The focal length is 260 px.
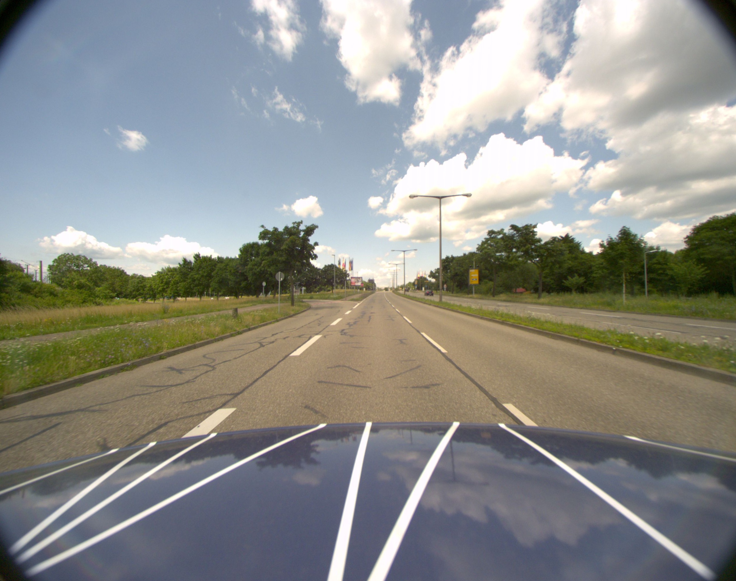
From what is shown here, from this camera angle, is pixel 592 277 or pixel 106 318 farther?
pixel 592 277

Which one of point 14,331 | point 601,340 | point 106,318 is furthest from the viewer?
point 106,318

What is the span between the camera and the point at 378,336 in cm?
961

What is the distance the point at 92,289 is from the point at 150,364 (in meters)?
80.0

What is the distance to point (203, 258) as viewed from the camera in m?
67.2

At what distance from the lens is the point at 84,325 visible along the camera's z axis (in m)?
12.2

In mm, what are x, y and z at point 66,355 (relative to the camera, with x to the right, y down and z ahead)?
(-6429, 1306, 5492)

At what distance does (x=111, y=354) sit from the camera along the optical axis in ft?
19.5

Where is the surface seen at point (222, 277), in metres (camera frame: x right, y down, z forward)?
(-32.79, -3.45, 57.73)

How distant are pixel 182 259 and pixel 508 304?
276 ft

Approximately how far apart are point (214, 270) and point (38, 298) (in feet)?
94.9

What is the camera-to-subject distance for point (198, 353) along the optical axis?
7.77 m

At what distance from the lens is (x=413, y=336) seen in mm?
9438

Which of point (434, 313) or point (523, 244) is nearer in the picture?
point (434, 313)

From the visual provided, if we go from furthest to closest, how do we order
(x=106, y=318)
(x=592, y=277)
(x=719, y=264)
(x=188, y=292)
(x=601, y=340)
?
(x=188, y=292)
(x=592, y=277)
(x=719, y=264)
(x=106, y=318)
(x=601, y=340)

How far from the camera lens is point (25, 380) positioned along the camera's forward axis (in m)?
4.65

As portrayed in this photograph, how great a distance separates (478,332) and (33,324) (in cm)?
1775

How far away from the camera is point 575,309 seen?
873 inches

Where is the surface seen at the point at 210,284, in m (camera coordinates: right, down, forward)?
(-41.70, -2.34, 67.94)

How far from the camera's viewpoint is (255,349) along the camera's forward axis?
802 centimetres

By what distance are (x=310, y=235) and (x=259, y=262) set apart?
2228 cm

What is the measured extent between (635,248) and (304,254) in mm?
26662

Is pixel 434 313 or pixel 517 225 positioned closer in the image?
pixel 434 313
